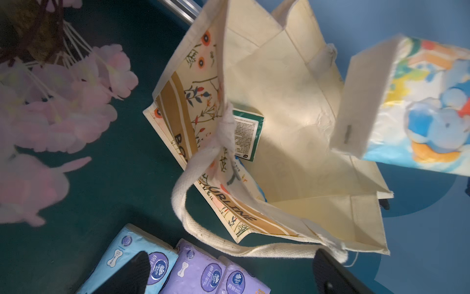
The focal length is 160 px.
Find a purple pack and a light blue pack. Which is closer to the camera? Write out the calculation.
Purple pack: pixel (196, 274), depth ≈ 29.4 cm
Light blue pack: pixel (133, 241), depth ≈ 25.5 cm
Compare the depths: 25.5 < 29.4
Closer: light blue pack
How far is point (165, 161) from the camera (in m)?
0.35
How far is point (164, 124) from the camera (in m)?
0.35
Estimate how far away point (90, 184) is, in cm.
28.3
